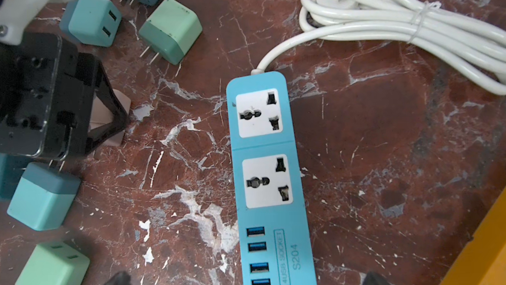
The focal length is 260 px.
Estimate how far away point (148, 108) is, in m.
0.252
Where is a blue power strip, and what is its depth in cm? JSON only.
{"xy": [276, 256], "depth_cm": 17.5}
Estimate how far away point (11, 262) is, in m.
0.238
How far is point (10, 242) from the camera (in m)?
0.243
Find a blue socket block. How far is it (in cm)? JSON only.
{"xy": [45, 192], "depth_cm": 21.9}
